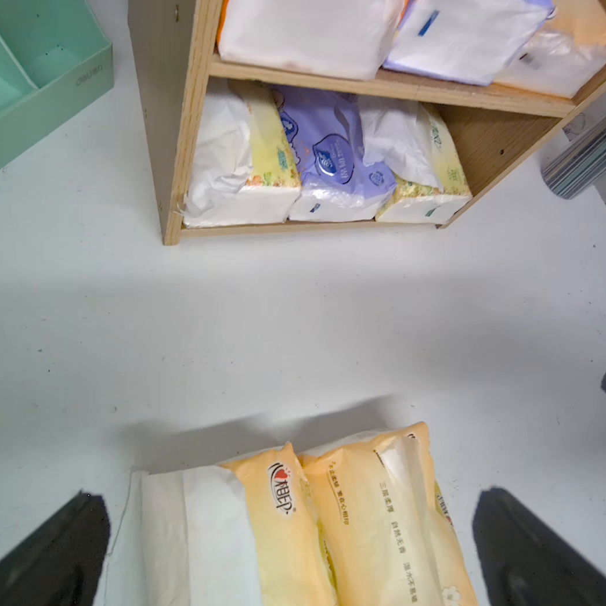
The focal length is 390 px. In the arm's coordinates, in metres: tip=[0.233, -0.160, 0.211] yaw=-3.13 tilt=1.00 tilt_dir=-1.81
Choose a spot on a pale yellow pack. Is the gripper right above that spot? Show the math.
Pale yellow pack: pixel (298, 591)
Where the gripper would land: (200, 507)
Error right in the picture ≈ 0.059 m
Error up in the picture ≈ -0.039 m
Picture right, in the arm's axes = (cos(yaw), sin(yaw)) = (cos(-3.13), sin(-3.13)) = (-1.000, -0.012)
Picture up, in the arm's axes = (-sin(yaw), cos(yaw)) = (0.012, -1.000)
Move = error right · picture right + error up · picture up = 0.059 · (-1.000, -0.012) + (-0.039) · (0.012, -1.000) = (-0.059, 0.038) m
Target = tip + move = (0.233, -0.160) + (-0.059, 0.038) = (0.174, -0.122) m
Length of the move = √((-0.059)² + 0.038²) = 0.070 m
Lined up (within 0.02 m)? 0.070 ≥ 0.02, so no
